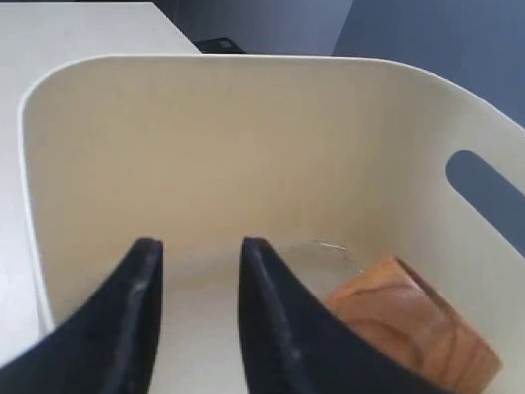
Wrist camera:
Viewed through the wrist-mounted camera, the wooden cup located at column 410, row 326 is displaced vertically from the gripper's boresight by 0.079 metres down.
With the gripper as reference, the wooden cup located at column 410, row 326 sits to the right.
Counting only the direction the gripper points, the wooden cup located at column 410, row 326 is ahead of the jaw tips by 0.072 metres.
